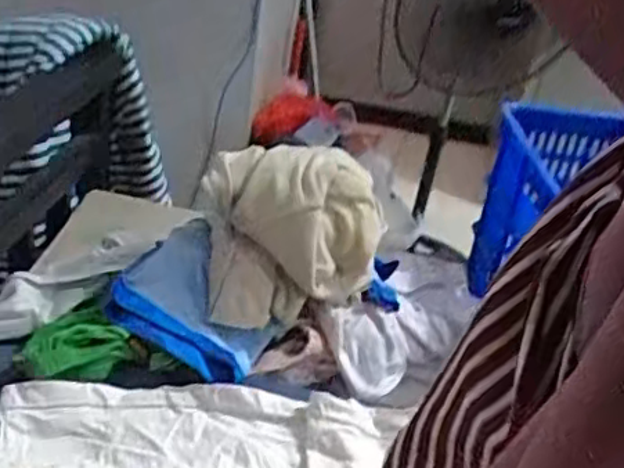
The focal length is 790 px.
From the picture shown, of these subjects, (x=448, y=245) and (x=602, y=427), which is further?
(x=448, y=245)

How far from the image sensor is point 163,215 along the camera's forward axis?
1.245m

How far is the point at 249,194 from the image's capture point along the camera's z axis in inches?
30.88

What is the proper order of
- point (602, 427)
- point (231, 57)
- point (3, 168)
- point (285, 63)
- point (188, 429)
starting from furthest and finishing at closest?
point (285, 63) → point (231, 57) → point (3, 168) → point (188, 429) → point (602, 427)

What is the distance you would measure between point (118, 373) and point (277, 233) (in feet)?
0.670

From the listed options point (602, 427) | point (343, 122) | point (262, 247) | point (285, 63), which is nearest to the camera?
point (602, 427)

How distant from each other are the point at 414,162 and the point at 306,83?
0.410 metres

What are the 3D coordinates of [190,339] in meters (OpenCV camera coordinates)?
(-0.117, 0.102, 0.756)

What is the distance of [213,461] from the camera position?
0.675 m

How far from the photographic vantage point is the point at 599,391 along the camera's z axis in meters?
0.225

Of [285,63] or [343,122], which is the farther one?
[343,122]

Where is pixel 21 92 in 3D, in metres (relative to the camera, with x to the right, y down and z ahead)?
(-0.409, -0.200, 1.096)

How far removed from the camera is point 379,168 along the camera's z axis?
7.339 feet

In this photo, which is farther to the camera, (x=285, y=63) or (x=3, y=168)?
(x=285, y=63)

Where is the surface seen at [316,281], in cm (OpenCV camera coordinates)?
(0.4, 4.7, 78.4)

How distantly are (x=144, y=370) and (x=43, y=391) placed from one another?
0.092 meters

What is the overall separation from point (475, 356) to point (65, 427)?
48.4cm

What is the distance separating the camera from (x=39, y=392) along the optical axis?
70.1 centimetres

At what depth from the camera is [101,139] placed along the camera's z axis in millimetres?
1174

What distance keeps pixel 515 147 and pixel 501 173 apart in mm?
45

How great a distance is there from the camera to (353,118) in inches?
100.30

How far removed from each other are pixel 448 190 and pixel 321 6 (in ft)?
2.471

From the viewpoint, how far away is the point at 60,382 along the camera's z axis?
2.310 ft
